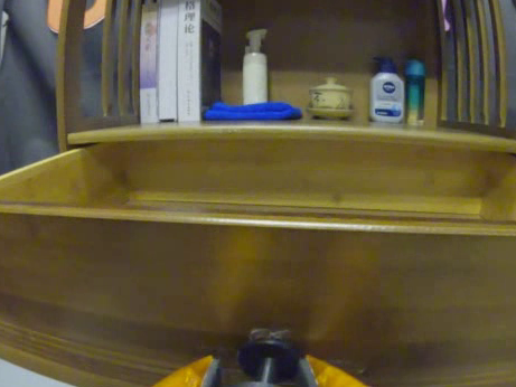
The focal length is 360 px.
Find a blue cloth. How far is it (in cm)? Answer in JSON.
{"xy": [258, 110], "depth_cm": 54.2}
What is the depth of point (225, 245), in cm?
12.9
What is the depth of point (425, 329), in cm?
13.3
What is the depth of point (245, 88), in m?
0.61
